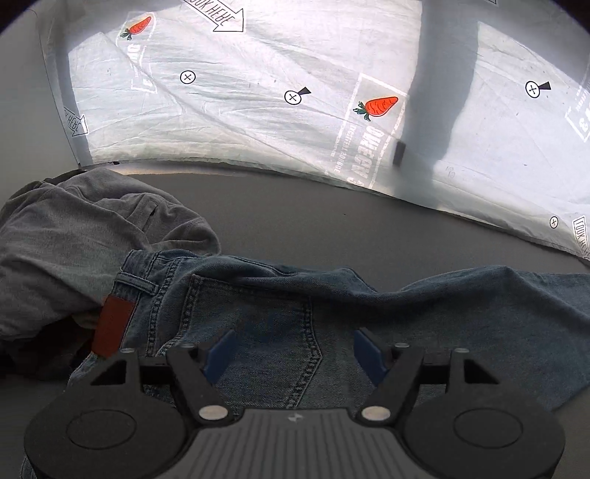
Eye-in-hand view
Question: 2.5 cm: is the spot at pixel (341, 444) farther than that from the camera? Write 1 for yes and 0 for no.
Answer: 1

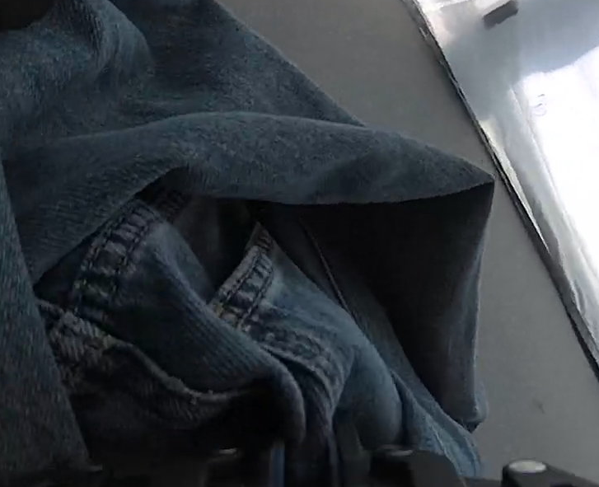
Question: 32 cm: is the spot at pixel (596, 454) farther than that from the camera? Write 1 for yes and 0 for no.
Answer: 1

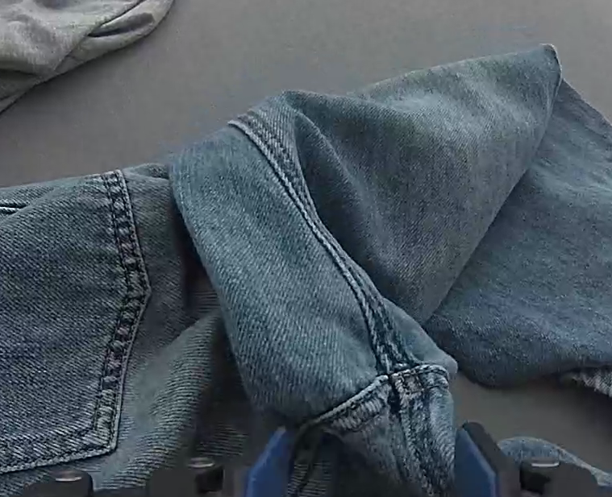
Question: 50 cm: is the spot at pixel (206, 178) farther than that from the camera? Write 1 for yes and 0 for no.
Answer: 0

